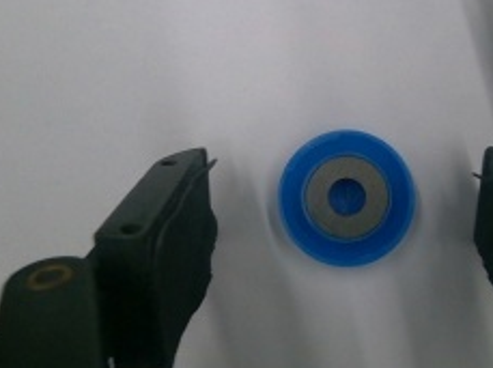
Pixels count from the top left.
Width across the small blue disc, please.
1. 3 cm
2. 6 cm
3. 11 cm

1.

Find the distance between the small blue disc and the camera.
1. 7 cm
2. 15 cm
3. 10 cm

3.

